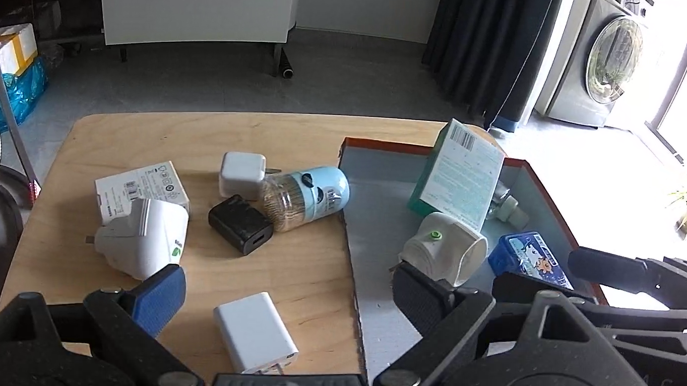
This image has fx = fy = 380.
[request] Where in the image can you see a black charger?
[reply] (240, 224)
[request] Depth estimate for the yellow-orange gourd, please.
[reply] not in the image
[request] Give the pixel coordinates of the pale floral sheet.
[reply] not in view
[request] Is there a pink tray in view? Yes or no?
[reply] no
